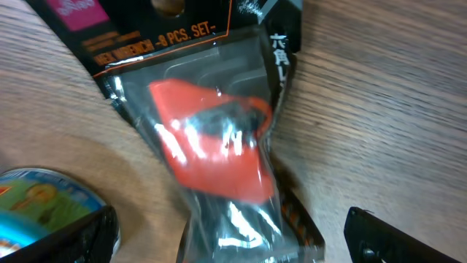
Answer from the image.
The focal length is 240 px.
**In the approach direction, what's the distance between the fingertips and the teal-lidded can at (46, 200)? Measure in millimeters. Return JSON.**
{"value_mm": 8}

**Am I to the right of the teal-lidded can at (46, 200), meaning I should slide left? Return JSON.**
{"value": true}

